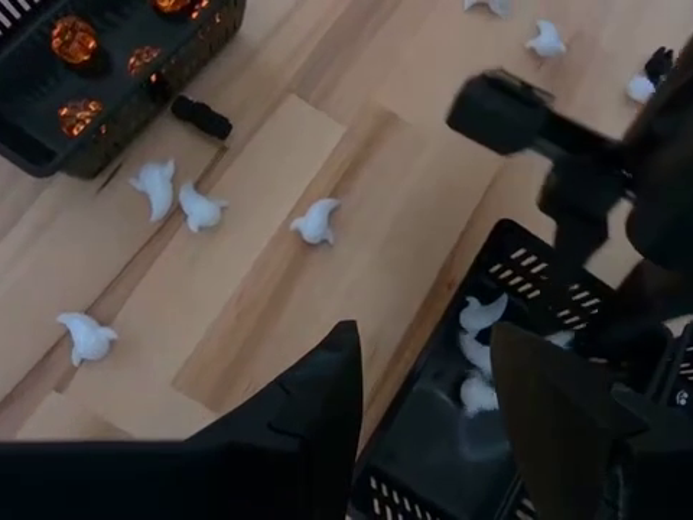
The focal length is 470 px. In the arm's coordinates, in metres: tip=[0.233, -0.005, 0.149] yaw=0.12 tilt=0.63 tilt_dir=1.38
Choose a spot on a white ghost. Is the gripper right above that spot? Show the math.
White ghost: pixel (93, 337)
Going straight down, the gripper lands at: (350, 367)
Error right in the picture ≈ -0.129 m
Error up in the picture ≈ 0.014 m
Picture right, in the arm's axes = (cos(yaw), sin(yaw)) = (cos(0.12), sin(0.12)) = (0.993, 0.120)
Picture up, in the arm's axes = (-sin(yaw), cos(yaw)) = (-0.120, 0.993)
Move = error right · picture right + error up · picture up = -0.129 · (0.993, 0.120) + 0.014 · (-0.120, 0.993) = (-0.130, -0.002) m
Goal = tip + move = (0.233, -0.005) + (-0.130, -0.002) = (0.103, -0.007) m
Distance to move = √((-0.130)² + (-0.002)²) = 0.130 m
Lined up (within 0.02 m)? 0.130 ≥ 0.02, so no
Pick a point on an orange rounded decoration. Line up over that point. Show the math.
Orange rounded decoration: pixel (74, 42)
Going straight down, the gripper lands at: (350, 367)
Error right in the picture ≈ -0.156 m
Error up in the picture ≈ 0.170 m
Picture right, in the arm's axes = (cos(yaw), sin(yaw)) = (cos(0.12), sin(0.12)) = (0.993, 0.120)
Picture up, in the arm's axes = (-sin(yaw), cos(yaw)) = (-0.120, 0.993)
Move = error right · picture right + error up · picture up = -0.156 · (0.993, 0.120) + 0.170 · (-0.120, 0.993) = (-0.175, 0.150) m
Goal = tip + move = (0.233, -0.005) + (-0.175, 0.150) = (0.058, 0.145) m
Distance to move = √((-0.175)² + 0.150²) = 0.230 m
Already lined up (within 0.02 m)? 0.230 ≥ 0.02, so no
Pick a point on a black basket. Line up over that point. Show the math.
Black basket: pixel (3, 84)
Going straight down, the gripper lands at: (350, 367)
Error right in the picture ≈ -0.192 m
Error up in the picture ≈ 0.148 m
Picture right, in the arm's axes = (cos(yaw), sin(yaw)) = (cos(0.12), sin(0.12)) = (0.993, 0.120)
Picture up, in the arm's axes = (-sin(yaw), cos(yaw)) = (-0.120, 0.993)
Move = error right · picture right + error up · picture up = -0.192 · (0.993, 0.120) + 0.148 · (-0.120, 0.993) = (-0.208, 0.124) m
Goal = tip + move = (0.233, -0.005) + (-0.208, 0.124) = (0.025, 0.119) m
Distance to move = √((-0.208)² + 0.124²) = 0.242 m
Already lined up (within 0.02 m)? 0.242 ≥ 0.02, so no
